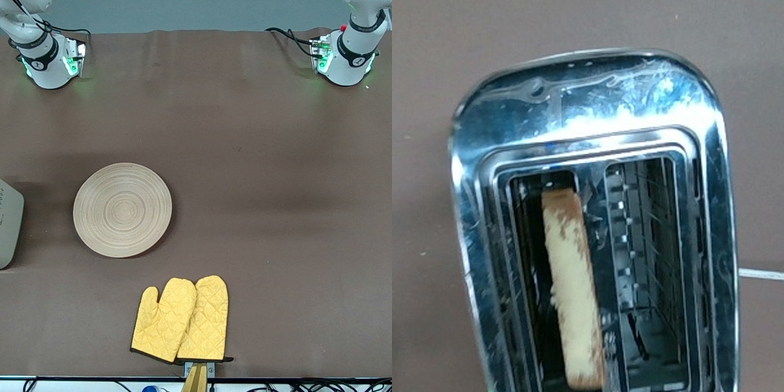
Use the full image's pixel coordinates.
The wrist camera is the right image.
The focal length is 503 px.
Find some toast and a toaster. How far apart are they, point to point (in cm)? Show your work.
Toast: pixel (573, 291), depth ≈ 24.8 cm
Toaster: pixel (594, 84), depth ≈ 25.5 cm
Offset in the image plane ≈ 10.6 cm
Depth offset = 25.5 - 24.8 = 0.7 cm
Straight-line distance = √(offset in the image plane² + depth offset²) = √(10.6² + 0.7²) = 10.6 cm
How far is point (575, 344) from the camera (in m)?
0.255
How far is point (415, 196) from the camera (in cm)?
44.8
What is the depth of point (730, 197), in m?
0.272
